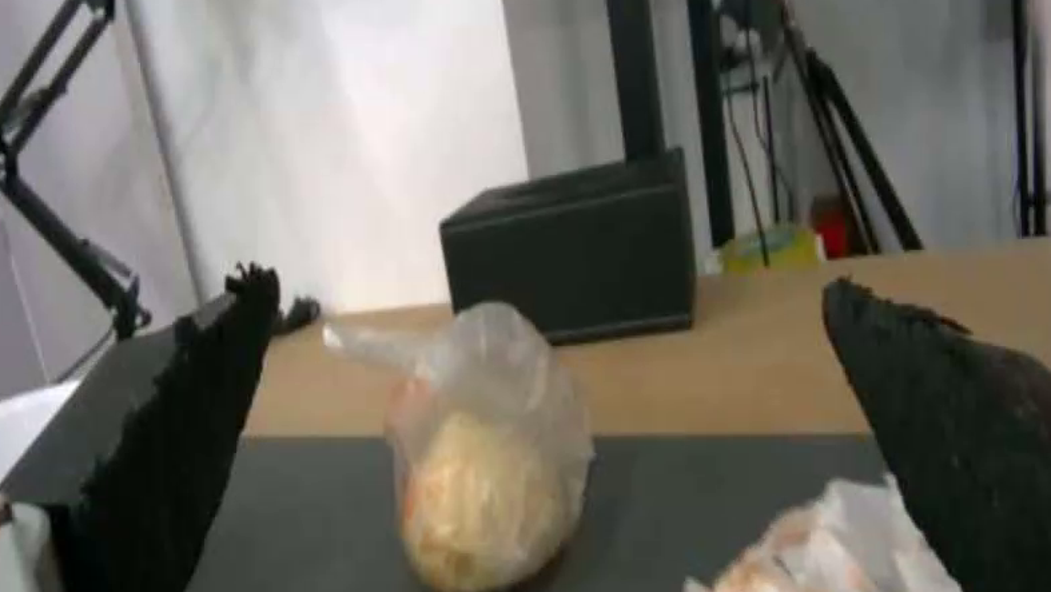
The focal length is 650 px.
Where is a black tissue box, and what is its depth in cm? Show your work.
Position in the image: (588, 250)
Opposite edges: (446, 269), (691, 237)
Size in the image = sqrt((691 - 446)^2 + (269 - 237)^2) = 247 px
Actual size ≈ 20.8 cm
Distance from the camera = focal length * actual size / size in the image = 650 * 20.8 / 247 = 54.7 cm
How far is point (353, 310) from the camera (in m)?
0.844
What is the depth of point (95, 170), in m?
0.928
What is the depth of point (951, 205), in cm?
232.0
